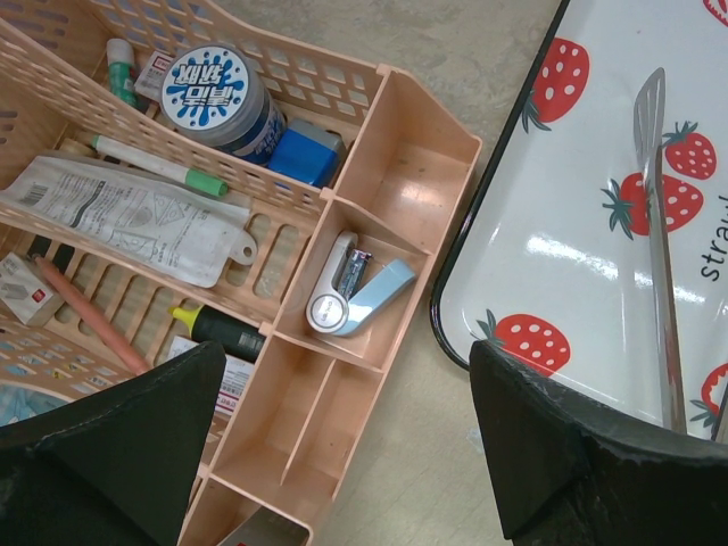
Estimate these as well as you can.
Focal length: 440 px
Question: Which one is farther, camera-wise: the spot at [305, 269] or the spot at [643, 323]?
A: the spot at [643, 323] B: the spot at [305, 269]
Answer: A

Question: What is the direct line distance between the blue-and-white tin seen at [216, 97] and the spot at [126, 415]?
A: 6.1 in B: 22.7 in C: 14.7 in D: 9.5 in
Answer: D

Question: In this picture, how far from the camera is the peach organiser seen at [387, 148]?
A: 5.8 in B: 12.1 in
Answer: B

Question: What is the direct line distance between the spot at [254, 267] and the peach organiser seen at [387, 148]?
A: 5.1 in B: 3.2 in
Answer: A

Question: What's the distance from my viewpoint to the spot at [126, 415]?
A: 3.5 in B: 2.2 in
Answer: A

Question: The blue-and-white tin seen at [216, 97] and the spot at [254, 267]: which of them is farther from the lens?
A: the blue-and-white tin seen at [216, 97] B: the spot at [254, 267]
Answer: B

